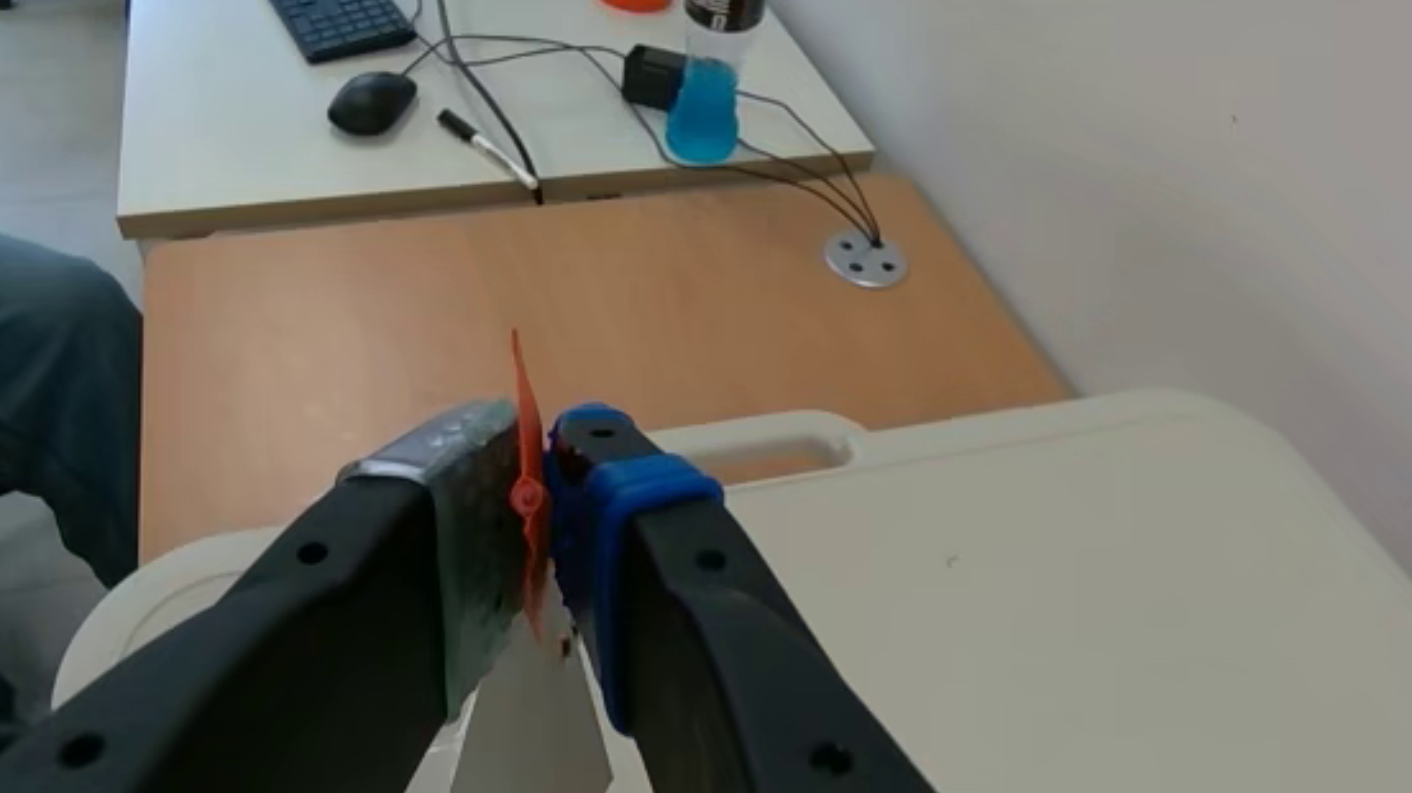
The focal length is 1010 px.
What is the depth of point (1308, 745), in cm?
37.7
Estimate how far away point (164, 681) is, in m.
0.070
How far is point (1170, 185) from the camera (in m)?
0.686
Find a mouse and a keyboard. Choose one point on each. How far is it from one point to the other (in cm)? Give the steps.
Mouse: at (377, 98), depth ≈ 91.0 cm
Keyboard: at (336, 14), depth ≈ 101.9 cm
Gap across the image ≈ 14.2 cm
Depth gap = 101.9 - 91.0 = 10.9 cm
Straight-line distance = sqrt(gap across the image^2 + depth gap^2) = sqrt(14.2^2 + 10.9^2) = 17.9 cm
